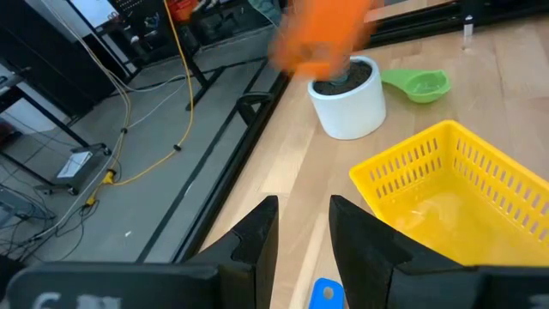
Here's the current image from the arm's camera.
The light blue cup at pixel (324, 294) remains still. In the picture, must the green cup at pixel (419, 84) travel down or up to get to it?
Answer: down
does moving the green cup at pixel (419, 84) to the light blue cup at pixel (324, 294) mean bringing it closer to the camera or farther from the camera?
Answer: closer
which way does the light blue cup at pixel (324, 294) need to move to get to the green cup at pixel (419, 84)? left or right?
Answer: right
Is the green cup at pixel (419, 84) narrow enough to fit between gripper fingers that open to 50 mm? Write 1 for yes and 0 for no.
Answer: 0
